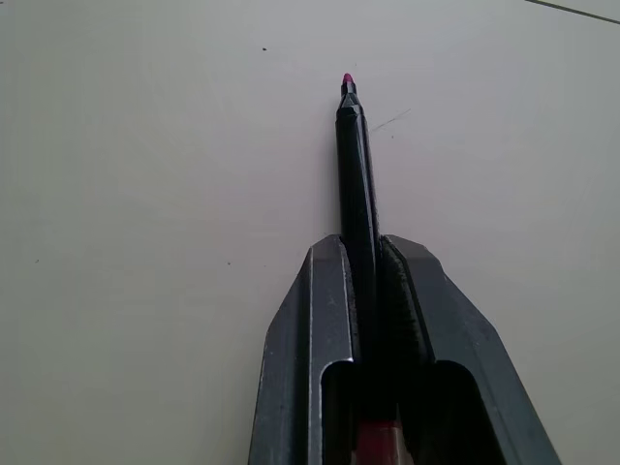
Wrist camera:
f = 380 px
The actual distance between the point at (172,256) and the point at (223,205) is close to 0.020 meters.
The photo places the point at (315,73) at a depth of 0.127 meters.
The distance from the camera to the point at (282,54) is 0.129 meters.
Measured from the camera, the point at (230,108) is 0.121 meters away.
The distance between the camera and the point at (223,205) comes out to 0.110 meters.
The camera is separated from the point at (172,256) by 0.104 meters.
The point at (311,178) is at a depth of 0.114 meters.
